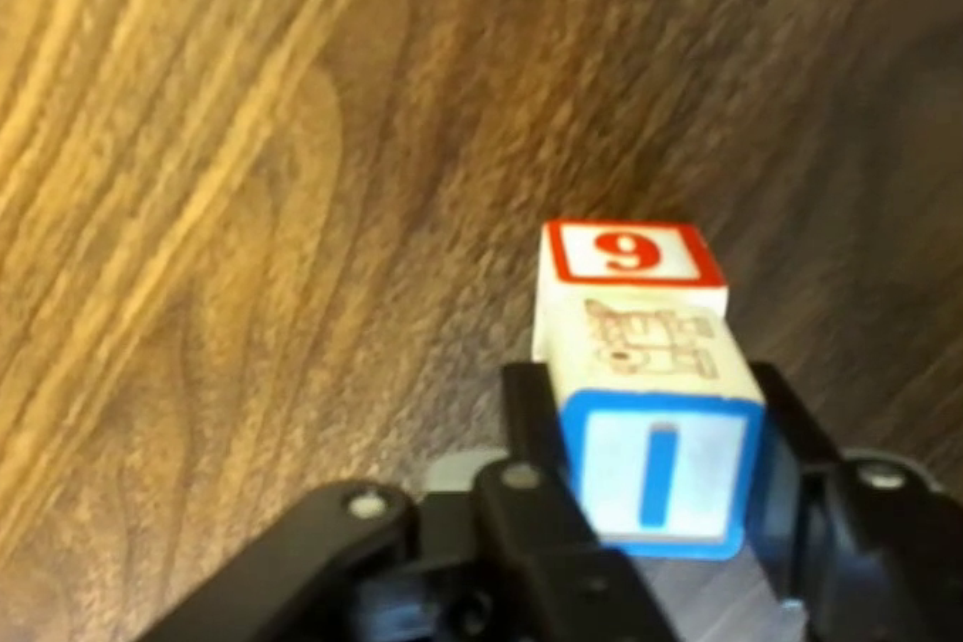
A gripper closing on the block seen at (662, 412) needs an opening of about 2.9 cm.
